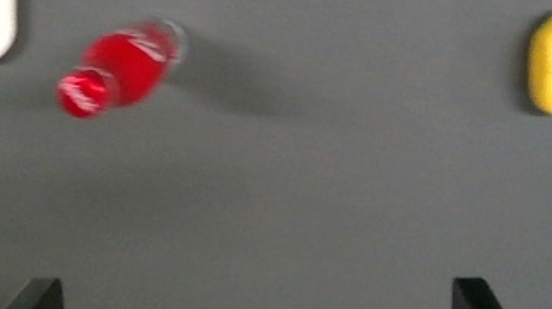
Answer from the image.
Prompt: Estimate the red cap at x=84, y=91's real width, not how big it looks in the image.
A: 0.030 metres
B: 0.061 metres
Response: A

Prompt: what is distance of the red cap at x=84, y=91 to the camera
A: 0.386 metres
B: 0.772 metres
Response: A

